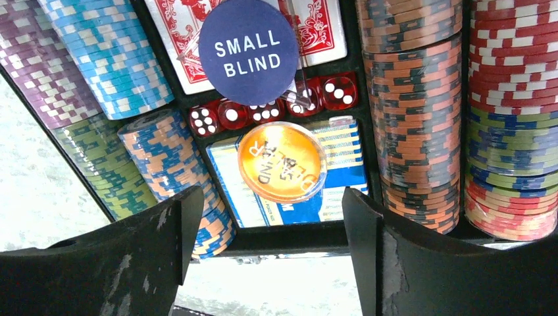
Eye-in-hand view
- The red dice at (233, 113): how far in front of the fingers, along the direction the hand points, in centimetres?
= 3.8
- The yellow disc at (281, 154): how far in front of the fingers, along the direction the hand points, in centimetres?
= 2.1
- The red die at (339, 95): how far in front of the fingers, along the direction the hand points, in centimetres?
= 3.4
- By how much, and which way, is the yellow disc at (281, 154) off to the side of the gripper, in centimetres? Use signs: + is right.
= 0.4
- What lateral offset separates the red die at (339, 95) from the gripper's fingertips, in centimetres? Use signs: + is right.
= 3.3
